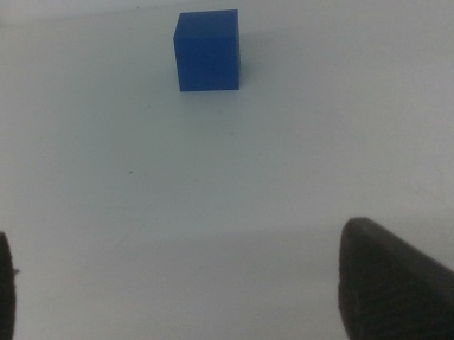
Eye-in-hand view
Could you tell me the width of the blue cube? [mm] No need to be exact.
49 millimeters
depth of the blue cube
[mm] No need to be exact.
408 millimeters
